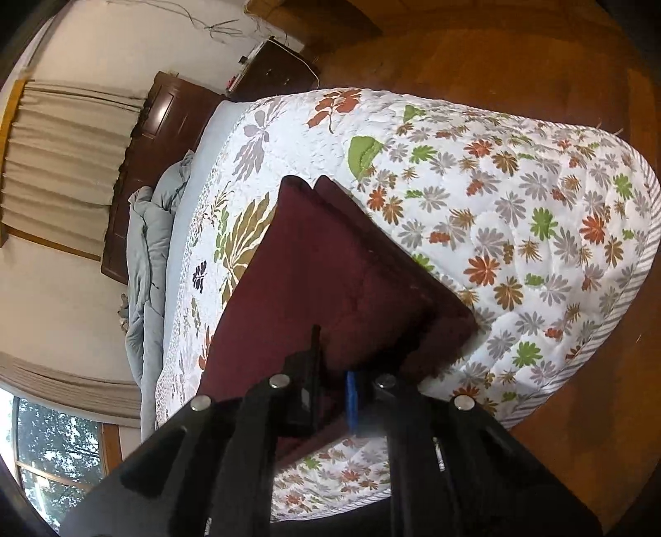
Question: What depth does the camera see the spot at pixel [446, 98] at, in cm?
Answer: The depth is 63.3 cm.

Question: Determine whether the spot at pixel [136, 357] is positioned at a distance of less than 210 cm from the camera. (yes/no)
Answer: Yes

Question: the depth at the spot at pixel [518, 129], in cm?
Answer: It's about 10.8 cm away.

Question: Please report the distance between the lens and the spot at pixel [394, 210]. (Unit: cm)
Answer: About 12.7 cm from the camera.

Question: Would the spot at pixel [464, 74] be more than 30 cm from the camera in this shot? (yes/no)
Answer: Yes

